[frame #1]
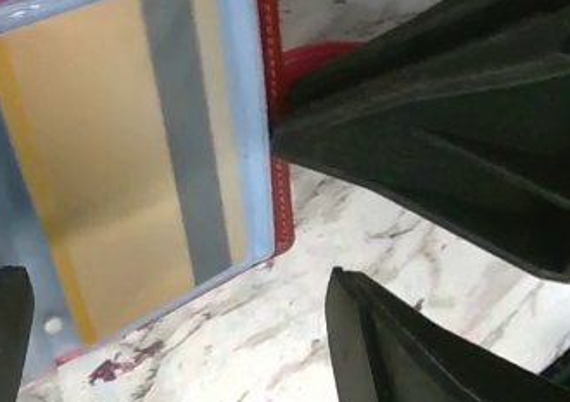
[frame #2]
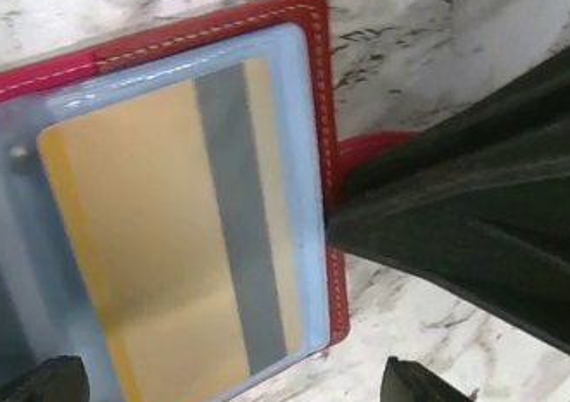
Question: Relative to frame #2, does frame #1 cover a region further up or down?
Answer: Down

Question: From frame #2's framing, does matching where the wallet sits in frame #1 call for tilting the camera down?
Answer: Yes

